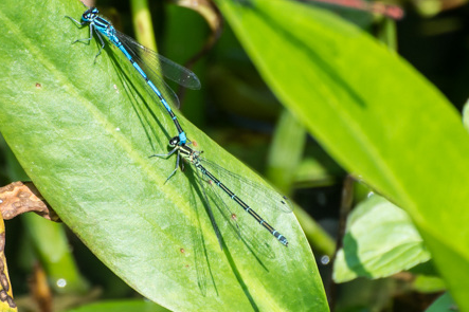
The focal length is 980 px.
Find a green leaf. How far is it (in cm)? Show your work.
Pixel: (378, 242)
Endpoints: (335, 268), (412, 223)
Span in pixels = √((412 − 335)² + (268 − 223)²) = 89 px
Physical span ≈ 1.8 cm
Depth = focal length × physical span ÷ span in pixels = 980 × 1.8 ÷ 89 = 19.8 cm
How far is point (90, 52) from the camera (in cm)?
17.7
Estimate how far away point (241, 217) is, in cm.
18.1
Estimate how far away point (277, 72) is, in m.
0.135
